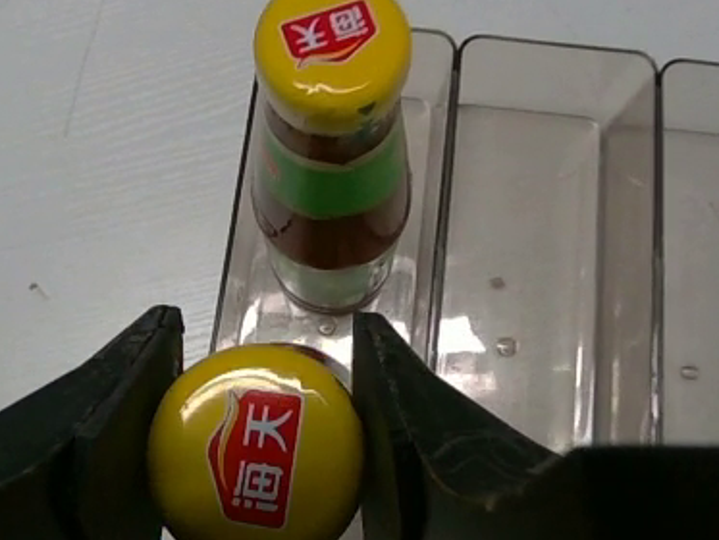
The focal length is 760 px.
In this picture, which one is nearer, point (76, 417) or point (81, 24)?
point (76, 417)

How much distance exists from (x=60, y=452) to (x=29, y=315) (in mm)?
280

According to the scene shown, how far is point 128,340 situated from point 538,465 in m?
0.072

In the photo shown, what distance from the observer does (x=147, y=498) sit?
11.0 cm

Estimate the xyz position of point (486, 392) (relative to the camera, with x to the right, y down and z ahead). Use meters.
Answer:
(0.054, 0.052, 0.333)

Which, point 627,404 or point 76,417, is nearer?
point 76,417

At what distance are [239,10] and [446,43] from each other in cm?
12.0

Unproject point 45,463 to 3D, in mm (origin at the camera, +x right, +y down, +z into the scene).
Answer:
(-31, 19, 72)

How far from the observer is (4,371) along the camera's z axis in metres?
0.324

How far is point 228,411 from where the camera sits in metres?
0.105

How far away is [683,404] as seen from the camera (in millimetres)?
336

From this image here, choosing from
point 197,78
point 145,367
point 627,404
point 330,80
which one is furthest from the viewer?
point 197,78

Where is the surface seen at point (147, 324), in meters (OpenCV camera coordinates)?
(-0.037, 0.010, 0.130)

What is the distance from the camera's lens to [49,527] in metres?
0.068

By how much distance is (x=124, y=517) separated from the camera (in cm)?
9.7

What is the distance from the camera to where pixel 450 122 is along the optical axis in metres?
0.298

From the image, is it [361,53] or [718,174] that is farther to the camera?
[718,174]

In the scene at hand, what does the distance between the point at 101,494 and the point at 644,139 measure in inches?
11.04

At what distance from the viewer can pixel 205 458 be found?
10.4 centimetres

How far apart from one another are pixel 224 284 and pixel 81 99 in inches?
4.66

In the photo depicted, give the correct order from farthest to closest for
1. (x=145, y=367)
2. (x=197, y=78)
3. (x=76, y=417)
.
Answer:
(x=197, y=78), (x=145, y=367), (x=76, y=417)

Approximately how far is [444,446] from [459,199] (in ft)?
0.907

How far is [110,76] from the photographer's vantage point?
1.172ft
